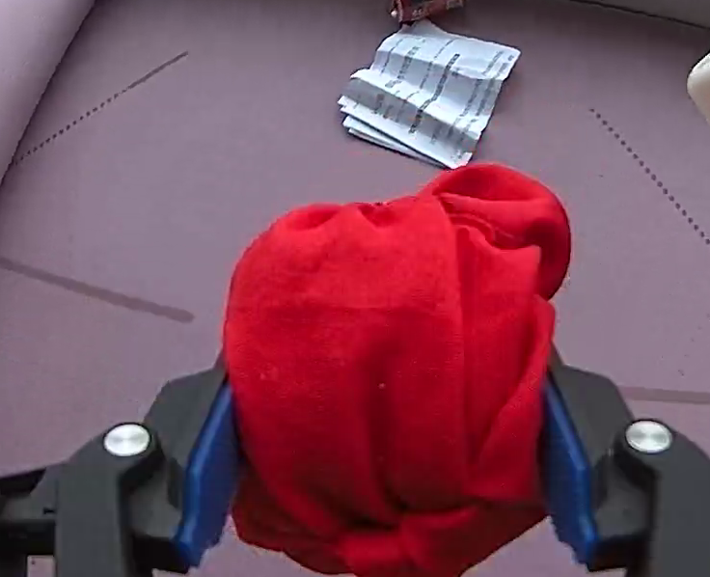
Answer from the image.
Question: Work out how far the folded printed paper at column 434, row 99 is from the camera's viewpoint. (Unit: centimeters)
Answer: Estimated at 62.7 centimeters.

Question: Range to the spot at pixel column 128, row 101 (centimeters)?
Answer: 67.8 centimeters.

Question: Where along the depth axis is the bunched red cloth at column 395, row 374, counting from the camera (centimeters)?
Answer: 9.2 centimeters, roughly.

Question: what depth is the purple mat at column 154, row 230 at
(Unit: centimeters)
Answer: 63.0 centimeters.

Question: Please estimate how far the folded printed paper at column 434, row 99 lies from the bunched red cloth at column 395, row 374. (Unit: centimeters)
Answer: roughly 58.4 centimeters

Question: Please verify whether the lens is less than 160 centimeters from the spot at pixel column 251, row 68. Reply YES or NO.
Answer: YES

Question: Which is further off, the spot at pixel column 679, row 325 or the spot at pixel column 267, row 516?
Answer: The spot at pixel column 679, row 325.

Question: Is the distance from the camera to the spot at pixel column 544, row 209 greater than the distance to the spot at pixel column 437, row 88? Reply YES or NO.
Answer: NO

